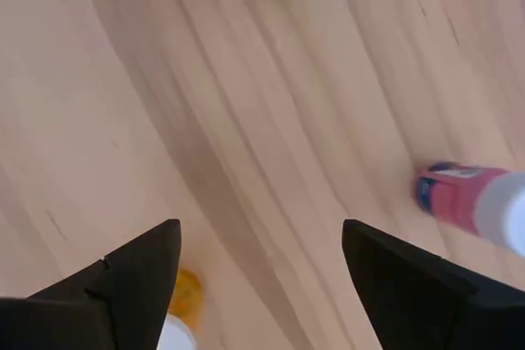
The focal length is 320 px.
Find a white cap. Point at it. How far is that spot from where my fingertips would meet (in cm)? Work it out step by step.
Where the fingertips would meet: at (266, 230), depth ~ 10.9 cm
White cap: at (511, 214), depth ~ 13.7 cm
Forward = object depth - fingertip depth = 13.7 - 10.9 = 2.8 cm
Right of the fingertips ~ 11.1 cm
Down from the fingertips ~ -0.2 cm
Total distance = sqrt(forward**2 + right**2 + down**2) = sqrt(2.8**2 + 11.1**2 + (-0.2)**2) = 11.4 cm
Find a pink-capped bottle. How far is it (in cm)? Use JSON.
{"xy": [489, 199], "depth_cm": 14.8}
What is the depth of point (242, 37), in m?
0.205
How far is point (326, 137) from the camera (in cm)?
21.2
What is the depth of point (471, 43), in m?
0.201
